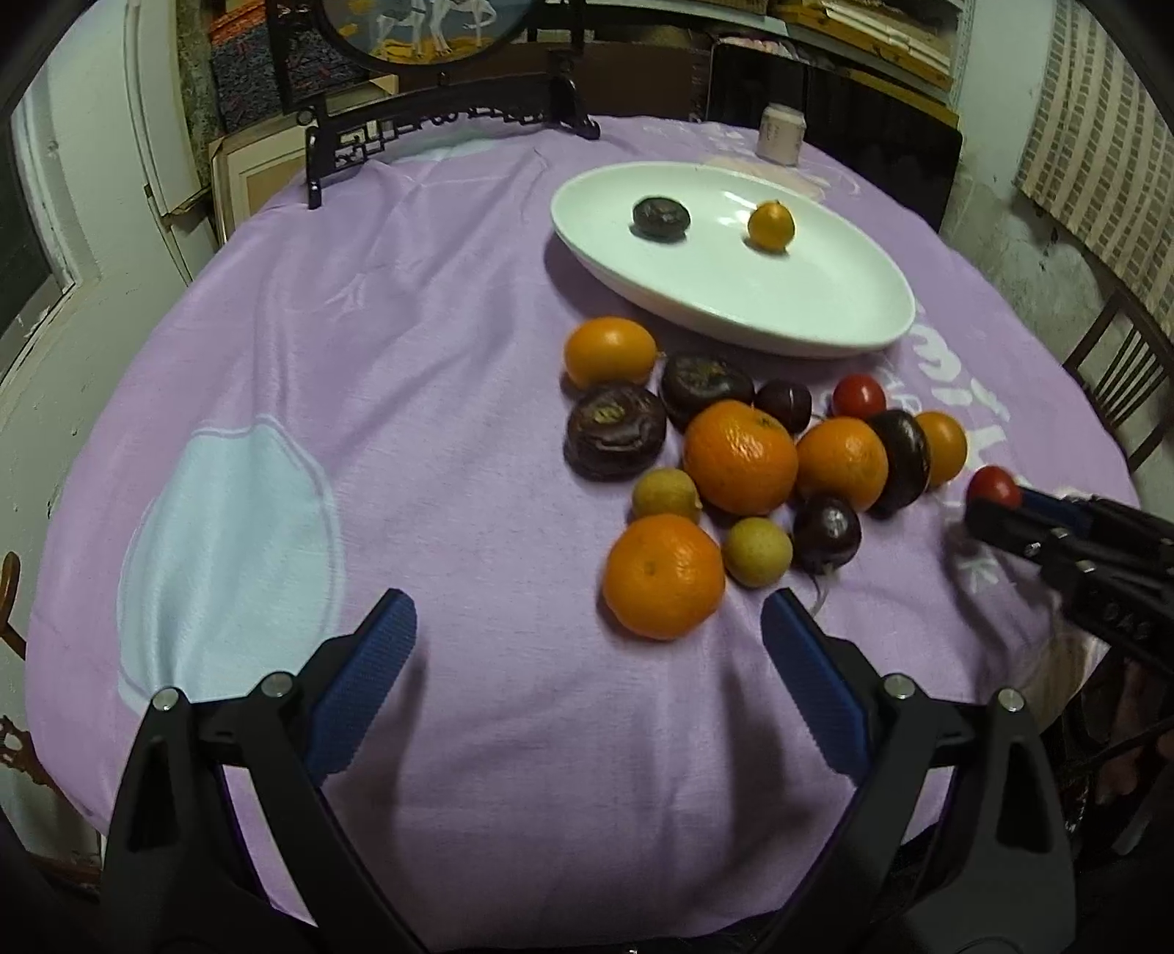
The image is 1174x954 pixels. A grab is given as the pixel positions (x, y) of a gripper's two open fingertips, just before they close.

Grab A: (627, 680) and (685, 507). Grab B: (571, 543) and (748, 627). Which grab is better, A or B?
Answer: B

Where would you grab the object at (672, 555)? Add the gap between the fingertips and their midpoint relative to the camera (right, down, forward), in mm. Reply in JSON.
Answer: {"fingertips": [[578, 544], [743, 626]], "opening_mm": 61, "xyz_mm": [23, 39, 140]}

